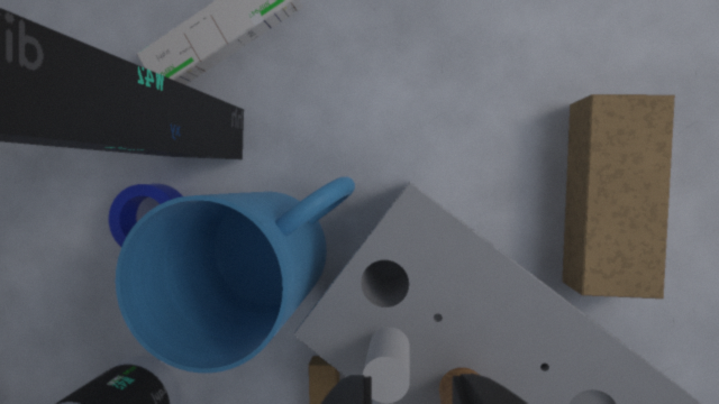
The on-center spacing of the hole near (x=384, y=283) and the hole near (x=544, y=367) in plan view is 86 mm.
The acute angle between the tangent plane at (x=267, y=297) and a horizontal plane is 0°.
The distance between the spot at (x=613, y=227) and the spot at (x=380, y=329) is 140 mm.
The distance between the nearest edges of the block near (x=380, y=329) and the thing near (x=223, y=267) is 7 mm.
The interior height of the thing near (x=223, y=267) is 101 mm.
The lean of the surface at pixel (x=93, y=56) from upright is 0°.
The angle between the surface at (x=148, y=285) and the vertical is 0°.
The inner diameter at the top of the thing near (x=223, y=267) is 77 mm.
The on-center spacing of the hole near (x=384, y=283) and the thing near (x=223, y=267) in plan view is 82 mm.
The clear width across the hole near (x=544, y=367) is 4 mm.
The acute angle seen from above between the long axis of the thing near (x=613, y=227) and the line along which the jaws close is 88°.
